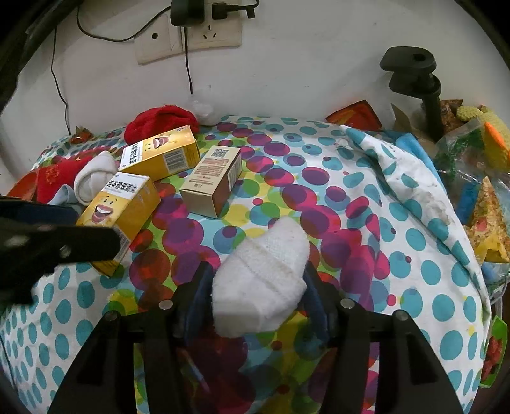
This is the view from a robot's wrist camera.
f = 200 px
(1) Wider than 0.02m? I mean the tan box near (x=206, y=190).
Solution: Yes
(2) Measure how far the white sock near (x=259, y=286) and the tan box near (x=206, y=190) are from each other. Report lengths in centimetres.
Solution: 7.8cm
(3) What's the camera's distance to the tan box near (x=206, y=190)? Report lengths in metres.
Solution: 0.134m
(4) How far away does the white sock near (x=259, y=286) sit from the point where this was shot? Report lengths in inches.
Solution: 3.4in
